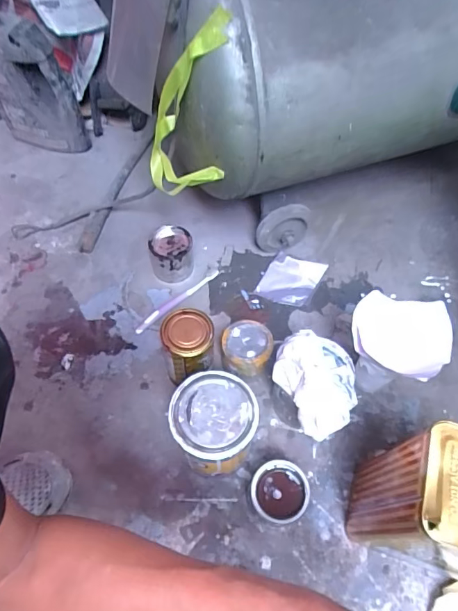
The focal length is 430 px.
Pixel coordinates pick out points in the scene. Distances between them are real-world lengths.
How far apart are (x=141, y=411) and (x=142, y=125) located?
2.201 feet

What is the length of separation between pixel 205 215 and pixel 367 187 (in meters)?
0.359

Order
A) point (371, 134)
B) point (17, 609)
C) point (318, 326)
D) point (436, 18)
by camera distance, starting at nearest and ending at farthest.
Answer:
point (17, 609) → point (436, 18) → point (371, 134) → point (318, 326)

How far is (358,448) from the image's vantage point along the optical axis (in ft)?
2.091

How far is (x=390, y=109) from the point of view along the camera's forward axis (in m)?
0.557

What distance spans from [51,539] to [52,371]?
0.421 meters

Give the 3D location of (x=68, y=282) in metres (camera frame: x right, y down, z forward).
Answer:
(-0.290, -0.041, 0.784)

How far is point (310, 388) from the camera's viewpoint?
1.765ft

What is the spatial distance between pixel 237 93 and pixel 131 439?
488 millimetres

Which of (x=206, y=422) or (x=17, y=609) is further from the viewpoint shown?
(x=206, y=422)

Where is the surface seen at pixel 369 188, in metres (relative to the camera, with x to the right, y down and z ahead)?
(0.302, -0.253, 0.932)

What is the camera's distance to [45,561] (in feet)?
0.980

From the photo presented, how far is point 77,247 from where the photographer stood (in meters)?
0.819

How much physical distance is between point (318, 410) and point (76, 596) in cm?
33.1

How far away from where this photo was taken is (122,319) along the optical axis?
0.747m

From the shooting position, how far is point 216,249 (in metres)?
0.840

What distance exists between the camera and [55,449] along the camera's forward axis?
0.629 m

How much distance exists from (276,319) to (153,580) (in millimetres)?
514

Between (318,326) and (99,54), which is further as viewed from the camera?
(99,54)

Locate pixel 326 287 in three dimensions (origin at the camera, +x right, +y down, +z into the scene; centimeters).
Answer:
(17.8, -3.3, 78.7)

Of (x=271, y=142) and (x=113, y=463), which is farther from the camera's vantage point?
(x=113, y=463)

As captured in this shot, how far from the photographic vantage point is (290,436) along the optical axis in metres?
0.648

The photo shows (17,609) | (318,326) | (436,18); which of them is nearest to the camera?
(17,609)
